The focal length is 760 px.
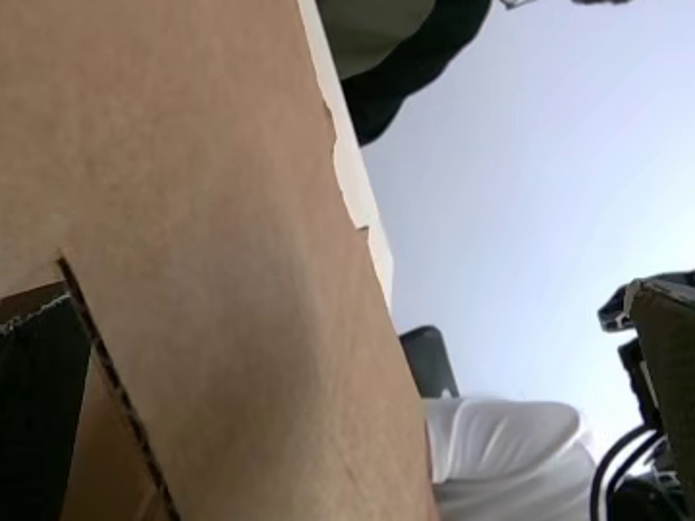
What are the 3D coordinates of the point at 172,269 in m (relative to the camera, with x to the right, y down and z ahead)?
(-0.020, 0.001, 0.086)

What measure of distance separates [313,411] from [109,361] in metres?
0.050

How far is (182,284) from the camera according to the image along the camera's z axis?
8.7cm

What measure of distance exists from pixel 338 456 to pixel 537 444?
1000 millimetres

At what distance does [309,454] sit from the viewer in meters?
0.115

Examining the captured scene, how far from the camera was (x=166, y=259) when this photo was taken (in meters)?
0.085

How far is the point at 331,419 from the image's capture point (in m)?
0.126

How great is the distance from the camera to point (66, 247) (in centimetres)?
7.2

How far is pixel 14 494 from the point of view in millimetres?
70

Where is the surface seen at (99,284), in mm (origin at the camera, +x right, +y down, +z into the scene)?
(-25, 2, 75)

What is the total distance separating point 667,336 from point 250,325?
0.172 feet

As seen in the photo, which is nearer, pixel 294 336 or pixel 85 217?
pixel 85 217

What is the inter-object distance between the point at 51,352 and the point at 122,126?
25 mm

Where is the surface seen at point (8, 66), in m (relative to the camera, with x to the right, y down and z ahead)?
(-0.032, -0.018, 0.069)

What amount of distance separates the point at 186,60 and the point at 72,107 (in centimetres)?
2.5

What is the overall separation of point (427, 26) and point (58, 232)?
2.942ft

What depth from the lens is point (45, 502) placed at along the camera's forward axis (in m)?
0.076

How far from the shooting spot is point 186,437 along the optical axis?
82 millimetres

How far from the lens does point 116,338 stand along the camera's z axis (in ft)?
0.250
